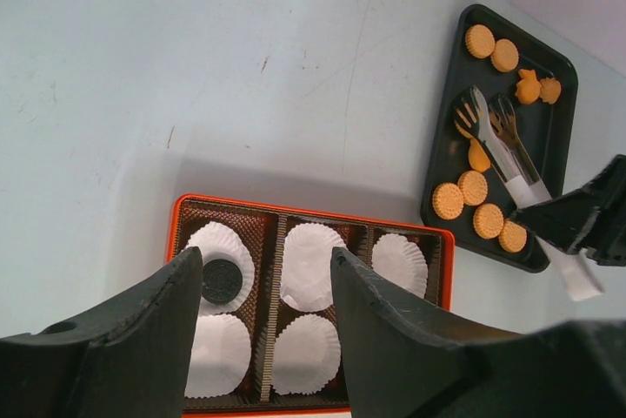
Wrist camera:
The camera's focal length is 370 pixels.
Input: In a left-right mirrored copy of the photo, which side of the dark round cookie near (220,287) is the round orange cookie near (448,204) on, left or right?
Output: left
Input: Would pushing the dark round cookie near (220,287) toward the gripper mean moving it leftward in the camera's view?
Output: no
